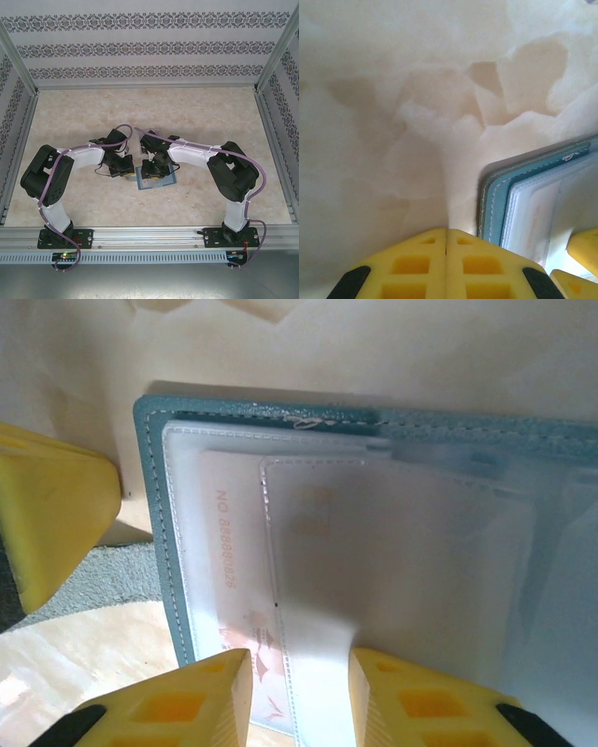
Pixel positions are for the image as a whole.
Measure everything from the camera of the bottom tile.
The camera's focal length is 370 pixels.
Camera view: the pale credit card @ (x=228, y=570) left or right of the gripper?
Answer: Left.
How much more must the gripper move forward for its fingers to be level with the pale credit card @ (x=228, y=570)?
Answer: Roughly 0.015 metres.
